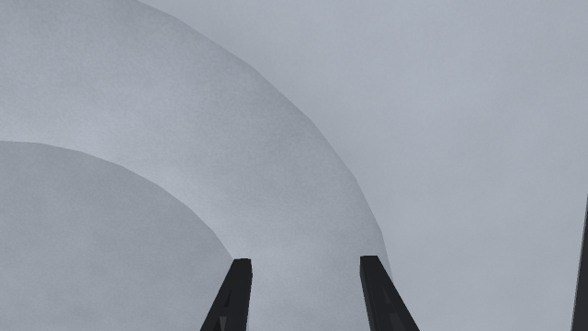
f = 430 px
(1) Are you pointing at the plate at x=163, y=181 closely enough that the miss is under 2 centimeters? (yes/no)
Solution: No
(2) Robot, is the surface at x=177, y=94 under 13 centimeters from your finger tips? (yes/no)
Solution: Yes
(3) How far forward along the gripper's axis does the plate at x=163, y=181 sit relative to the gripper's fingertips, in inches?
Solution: 1 inch from the fingertips.
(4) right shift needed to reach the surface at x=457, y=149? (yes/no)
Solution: Yes
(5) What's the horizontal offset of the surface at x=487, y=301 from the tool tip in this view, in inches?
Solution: 3 inches to the right, roughly.
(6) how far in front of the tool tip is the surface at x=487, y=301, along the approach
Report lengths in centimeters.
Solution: Approximately 3 centimeters.
